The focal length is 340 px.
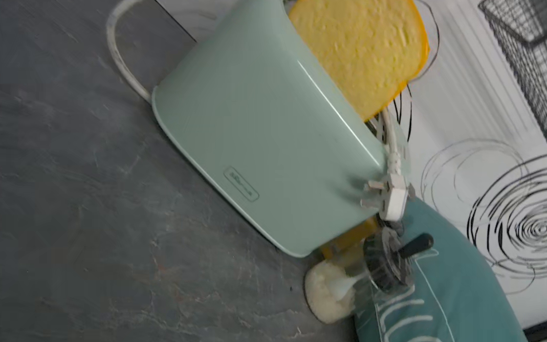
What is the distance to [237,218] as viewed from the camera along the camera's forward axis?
0.362 metres

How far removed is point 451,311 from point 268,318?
18.9 cm

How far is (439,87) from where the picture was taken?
1.579ft

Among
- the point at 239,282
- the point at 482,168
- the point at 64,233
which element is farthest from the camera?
the point at 482,168

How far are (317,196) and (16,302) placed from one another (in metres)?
0.214

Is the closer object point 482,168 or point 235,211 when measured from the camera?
point 235,211

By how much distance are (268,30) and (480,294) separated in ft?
1.103

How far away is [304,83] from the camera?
10.91 inches

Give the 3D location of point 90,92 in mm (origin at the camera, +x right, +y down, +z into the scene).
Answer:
(-144, -61, 317)

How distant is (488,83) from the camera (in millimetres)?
462

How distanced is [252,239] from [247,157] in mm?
83

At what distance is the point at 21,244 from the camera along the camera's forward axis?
0.775 feet

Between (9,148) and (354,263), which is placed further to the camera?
(354,263)

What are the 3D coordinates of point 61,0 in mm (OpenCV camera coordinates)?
(-180, -141, 342)

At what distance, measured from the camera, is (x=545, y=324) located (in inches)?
28.68

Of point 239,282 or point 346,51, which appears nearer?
point 346,51

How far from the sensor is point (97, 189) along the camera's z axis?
28.3cm

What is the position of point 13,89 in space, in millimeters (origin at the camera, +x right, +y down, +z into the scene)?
(-173, -53, 276)

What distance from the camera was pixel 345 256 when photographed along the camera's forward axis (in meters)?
0.362

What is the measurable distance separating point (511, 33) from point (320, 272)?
365 millimetres

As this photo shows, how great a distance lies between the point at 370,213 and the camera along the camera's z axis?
1.075 ft

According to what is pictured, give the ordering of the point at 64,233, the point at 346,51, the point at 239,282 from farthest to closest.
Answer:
the point at 239,282
the point at 346,51
the point at 64,233

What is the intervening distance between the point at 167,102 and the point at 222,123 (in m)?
0.056
